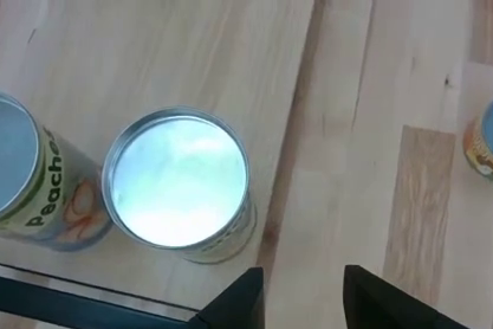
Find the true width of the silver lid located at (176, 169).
6.7 centimeters
